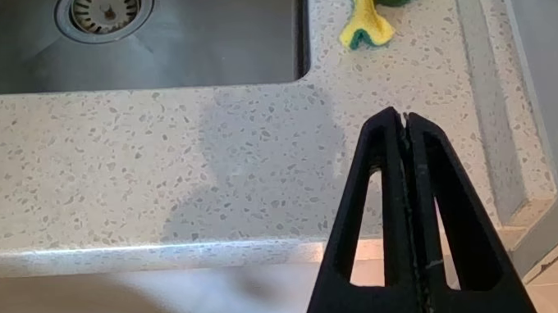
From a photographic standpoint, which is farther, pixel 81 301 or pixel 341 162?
pixel 81 301

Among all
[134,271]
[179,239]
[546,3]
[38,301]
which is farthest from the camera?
[38,301]

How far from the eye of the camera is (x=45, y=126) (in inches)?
13.26

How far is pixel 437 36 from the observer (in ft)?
1.09

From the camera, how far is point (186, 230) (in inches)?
11.66

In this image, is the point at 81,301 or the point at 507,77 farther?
the point at 81,301

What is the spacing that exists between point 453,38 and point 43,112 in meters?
0.26

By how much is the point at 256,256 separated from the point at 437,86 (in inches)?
5.87

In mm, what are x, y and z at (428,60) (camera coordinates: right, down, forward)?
(96, -62, 325)

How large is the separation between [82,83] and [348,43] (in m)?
0.39

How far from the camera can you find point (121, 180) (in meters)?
0.31

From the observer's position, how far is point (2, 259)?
1.019 ft

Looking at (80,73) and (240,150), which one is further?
(80,73)

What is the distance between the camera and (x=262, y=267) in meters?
0.33

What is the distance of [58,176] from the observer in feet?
1.06

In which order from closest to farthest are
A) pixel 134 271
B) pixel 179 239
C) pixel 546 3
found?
pixel 546 3
pixel 179 239
pixel 134 271

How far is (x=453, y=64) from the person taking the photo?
322 millimetres

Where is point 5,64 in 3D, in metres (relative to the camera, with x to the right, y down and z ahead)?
(-0.307, -0.106, 0.645)

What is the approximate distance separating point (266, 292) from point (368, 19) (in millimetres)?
203

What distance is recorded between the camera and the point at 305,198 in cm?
29.4

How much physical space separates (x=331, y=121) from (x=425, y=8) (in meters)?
0.11

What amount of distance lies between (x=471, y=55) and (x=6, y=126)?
287 millimetres

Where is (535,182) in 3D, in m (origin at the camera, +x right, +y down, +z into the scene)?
(0.128, 0.013, 0.247)
